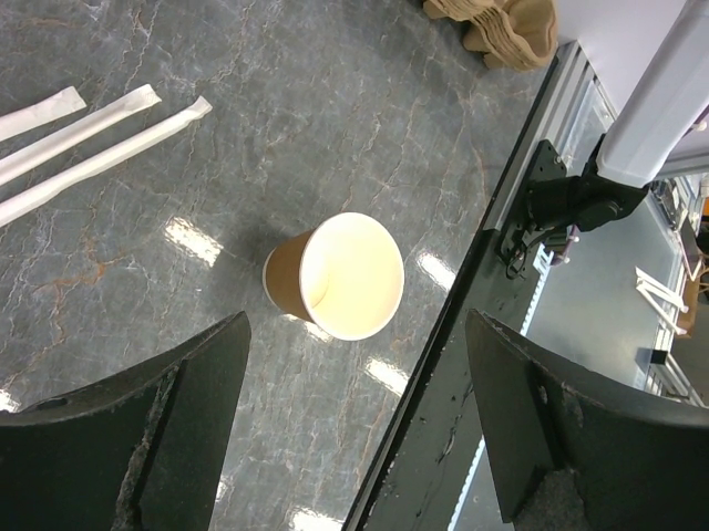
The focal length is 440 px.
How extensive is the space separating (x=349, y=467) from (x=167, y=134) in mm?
328

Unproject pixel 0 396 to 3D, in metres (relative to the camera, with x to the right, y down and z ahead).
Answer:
(-0.217, 0.078, 0.259)

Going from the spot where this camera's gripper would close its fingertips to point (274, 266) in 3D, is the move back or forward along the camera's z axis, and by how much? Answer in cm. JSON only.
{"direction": "forward", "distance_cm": 18.9}

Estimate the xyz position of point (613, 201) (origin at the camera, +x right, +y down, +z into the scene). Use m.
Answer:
(0.278, -0.072, 0.475)

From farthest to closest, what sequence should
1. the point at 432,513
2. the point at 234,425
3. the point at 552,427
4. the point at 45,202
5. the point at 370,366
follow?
the point at 432,513 → the point at 370,366 → the point at 234,425 → the point at 45,202 → the point at 552,427

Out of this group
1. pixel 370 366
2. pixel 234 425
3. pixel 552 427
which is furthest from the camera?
pixel 370 366

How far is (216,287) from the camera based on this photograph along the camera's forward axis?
338 mm

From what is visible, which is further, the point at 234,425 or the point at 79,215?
the point at 234,425

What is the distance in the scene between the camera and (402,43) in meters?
0.462

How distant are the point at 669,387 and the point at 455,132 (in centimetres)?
71.4

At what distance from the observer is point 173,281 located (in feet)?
1.047

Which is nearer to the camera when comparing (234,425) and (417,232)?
(234,425)

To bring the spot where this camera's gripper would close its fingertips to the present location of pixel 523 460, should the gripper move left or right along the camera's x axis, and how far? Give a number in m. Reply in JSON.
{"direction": "right", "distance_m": 0.038}

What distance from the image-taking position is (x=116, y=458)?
0.069 metres

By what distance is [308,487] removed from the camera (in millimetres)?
381

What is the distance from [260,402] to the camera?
0.357 m

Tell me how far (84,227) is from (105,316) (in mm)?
62

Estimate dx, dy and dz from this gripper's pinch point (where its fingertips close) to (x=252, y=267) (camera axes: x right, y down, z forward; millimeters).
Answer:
(-87, -18, 206)

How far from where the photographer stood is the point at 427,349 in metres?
0.472

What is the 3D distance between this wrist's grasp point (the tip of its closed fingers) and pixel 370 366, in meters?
0.287

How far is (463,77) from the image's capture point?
0.520m

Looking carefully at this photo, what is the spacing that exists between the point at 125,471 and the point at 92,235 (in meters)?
0.265

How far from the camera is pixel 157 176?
1.032ft

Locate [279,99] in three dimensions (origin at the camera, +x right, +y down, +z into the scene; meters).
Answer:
(-0.070, -0.146, 0.374)

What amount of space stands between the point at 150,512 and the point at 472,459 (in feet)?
1.620

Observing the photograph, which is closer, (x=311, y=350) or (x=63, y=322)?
(x=63, y=322)

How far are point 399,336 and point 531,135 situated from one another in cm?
35.9
